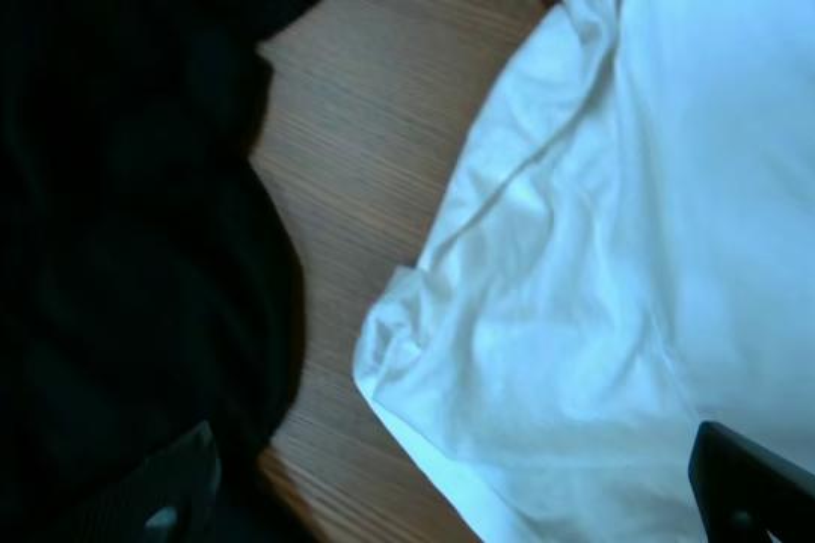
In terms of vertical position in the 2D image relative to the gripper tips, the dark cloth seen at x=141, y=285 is further up.
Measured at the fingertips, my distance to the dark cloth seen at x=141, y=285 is 21 cm.
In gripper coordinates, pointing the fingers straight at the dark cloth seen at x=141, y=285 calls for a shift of 15 cm to the left and 4 cm down.
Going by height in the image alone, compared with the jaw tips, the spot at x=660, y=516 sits lower.
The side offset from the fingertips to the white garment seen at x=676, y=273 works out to 10 cm to the right.
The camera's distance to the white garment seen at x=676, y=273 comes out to 22 cm.
